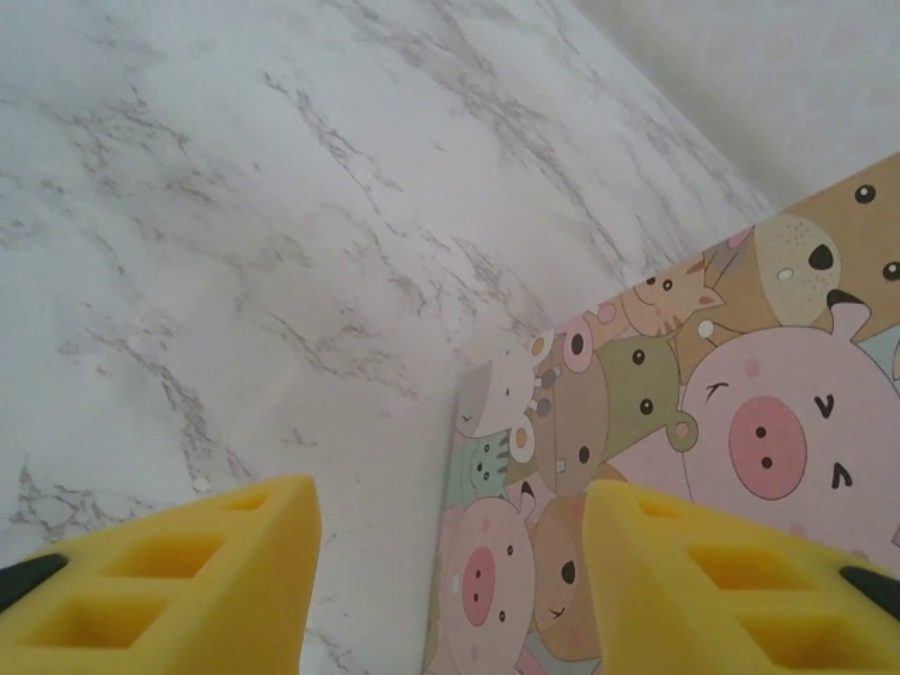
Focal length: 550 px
Moving forward 13 cm along where it's aimed, does the hand stay short of the cartoon-animal printed sheet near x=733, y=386? True or false?
false
The cartoon-animal printed sheet sits on which side of the fingers, left or right? Tell me briefly.
The answer is right.
